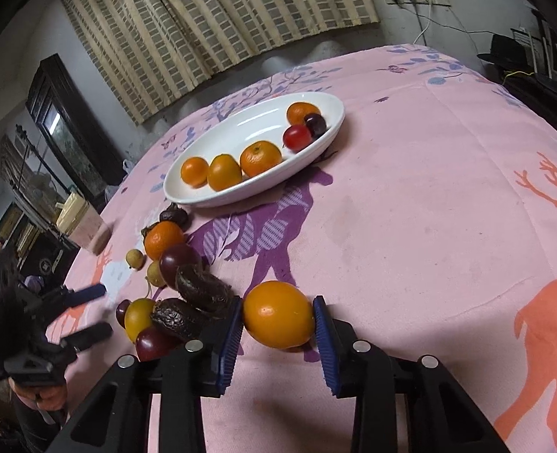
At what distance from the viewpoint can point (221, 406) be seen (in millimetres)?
106

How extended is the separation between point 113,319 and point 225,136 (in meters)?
0.33

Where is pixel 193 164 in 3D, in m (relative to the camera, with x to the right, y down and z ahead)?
(-0.107, -0.079, 0.274)

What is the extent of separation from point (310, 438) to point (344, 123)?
30.4cm

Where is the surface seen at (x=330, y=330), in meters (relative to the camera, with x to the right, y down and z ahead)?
(0.022, 0.043, 0.087)

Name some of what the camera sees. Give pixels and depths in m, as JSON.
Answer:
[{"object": "white plate", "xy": [217, 196], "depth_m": 0.200}, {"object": "pink patterned tablecloth", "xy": [409, 220], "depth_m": 0.140}, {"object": "round orange citrus fruit", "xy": [279, 314], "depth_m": 0.102}]

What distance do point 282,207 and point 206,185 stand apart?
0.424ft

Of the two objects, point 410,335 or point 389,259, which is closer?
point 410,335

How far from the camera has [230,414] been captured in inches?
3.95

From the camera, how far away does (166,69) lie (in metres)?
0.84

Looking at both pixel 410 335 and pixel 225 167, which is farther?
pixel 225 167

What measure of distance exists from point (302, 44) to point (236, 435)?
1221 mm

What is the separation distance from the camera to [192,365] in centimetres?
6.5

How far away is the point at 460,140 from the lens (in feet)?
0.52

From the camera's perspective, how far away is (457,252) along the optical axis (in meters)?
0.11

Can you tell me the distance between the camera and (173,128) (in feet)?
2.36

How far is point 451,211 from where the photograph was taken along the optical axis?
0.417ft

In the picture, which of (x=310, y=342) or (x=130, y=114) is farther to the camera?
(x=130, y=114)
